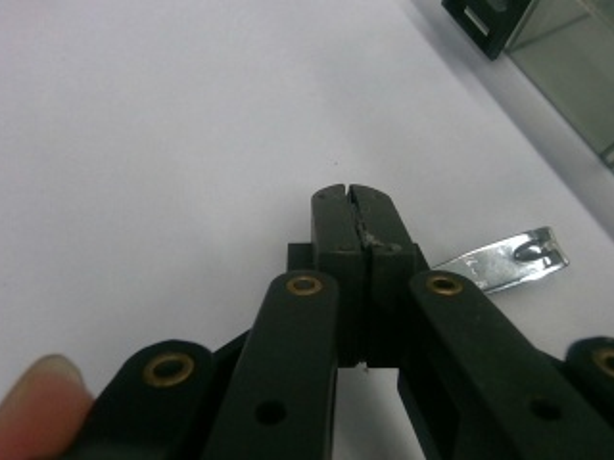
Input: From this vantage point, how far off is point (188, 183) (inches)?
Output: 4.8 inches from the camera.
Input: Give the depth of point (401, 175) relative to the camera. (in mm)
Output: It's about 122 millimeters away.
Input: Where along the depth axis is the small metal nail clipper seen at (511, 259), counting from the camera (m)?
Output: I'd say 0.111 meters.
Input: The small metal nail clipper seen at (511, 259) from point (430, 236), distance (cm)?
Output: That's roughly 2.2 centimeters.
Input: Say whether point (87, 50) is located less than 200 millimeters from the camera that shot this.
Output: yes
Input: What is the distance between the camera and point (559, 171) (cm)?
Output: I'd estimate 12.2 centimeters.
